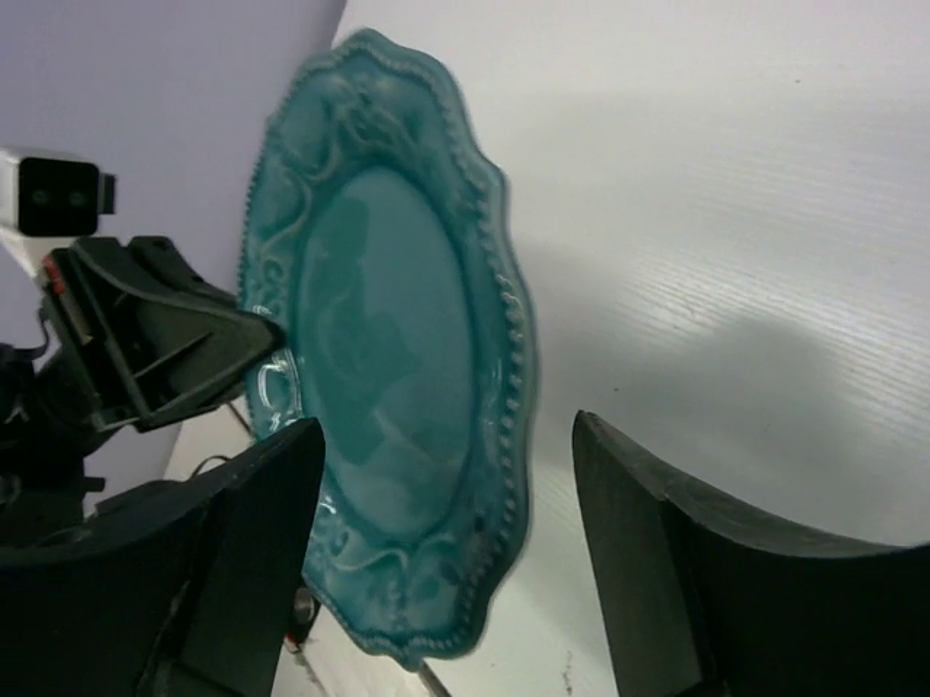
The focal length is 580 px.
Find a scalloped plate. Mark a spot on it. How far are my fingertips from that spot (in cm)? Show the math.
Where the fingertips would meet: at (447, 427), depth ≈ 14.9 cm
Scalloped plate: at (379, 254), depth ≈ 18.2 cm
Forward = object depth - fingertip depth = 18.2 - 14.9 = 3.3 cm
Right of the fingertips ≈ -2.3 cm
Down from the fingertips ≈ -5.0 cm
Straight-line distance = √(forward² + right² + down²) = √(3.3² + (-2.3)² + (-5.0)²) = 6.4 cm
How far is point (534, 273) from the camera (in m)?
0.381
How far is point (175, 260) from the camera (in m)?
0.304
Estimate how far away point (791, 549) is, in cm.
6.3
